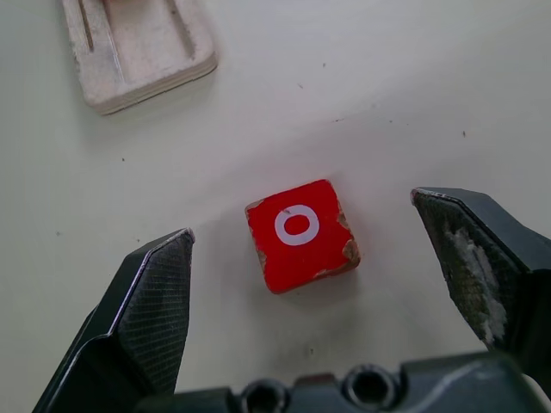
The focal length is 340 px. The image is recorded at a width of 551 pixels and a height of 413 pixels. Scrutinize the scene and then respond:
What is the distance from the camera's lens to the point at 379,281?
114 millimetres

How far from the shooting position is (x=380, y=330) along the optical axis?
0.360 ft

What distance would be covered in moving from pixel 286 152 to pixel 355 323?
0.07m

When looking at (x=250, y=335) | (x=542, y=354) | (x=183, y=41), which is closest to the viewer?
(x=542, y=354)

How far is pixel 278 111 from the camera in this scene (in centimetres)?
14.4

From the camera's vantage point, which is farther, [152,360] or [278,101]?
[278,101]

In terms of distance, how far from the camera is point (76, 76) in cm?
15.9

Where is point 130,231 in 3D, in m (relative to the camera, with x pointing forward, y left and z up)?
(0.132, 0.055, -0.010)

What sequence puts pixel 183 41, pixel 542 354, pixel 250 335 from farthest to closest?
pixel 183 41, pixel 250 335, pixel 542 354

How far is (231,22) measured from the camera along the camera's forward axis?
0.16m

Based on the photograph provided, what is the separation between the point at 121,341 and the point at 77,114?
0.419 feet

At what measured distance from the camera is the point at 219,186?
0.441 feet

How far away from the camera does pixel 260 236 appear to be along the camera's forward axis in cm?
11.2

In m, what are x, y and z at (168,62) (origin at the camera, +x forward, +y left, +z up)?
(0.152, 0.046, 0.065)

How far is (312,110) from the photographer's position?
143mm

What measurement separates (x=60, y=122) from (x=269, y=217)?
4.33 inches

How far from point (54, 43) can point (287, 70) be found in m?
0.12

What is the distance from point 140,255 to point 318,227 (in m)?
0.06

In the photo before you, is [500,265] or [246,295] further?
[246,295]

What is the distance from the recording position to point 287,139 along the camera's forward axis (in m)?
0.14

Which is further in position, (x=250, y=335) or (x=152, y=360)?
(x=250, y=335)

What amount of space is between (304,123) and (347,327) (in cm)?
8.1

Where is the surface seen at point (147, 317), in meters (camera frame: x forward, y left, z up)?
(0.071, 0.026, -0.023)
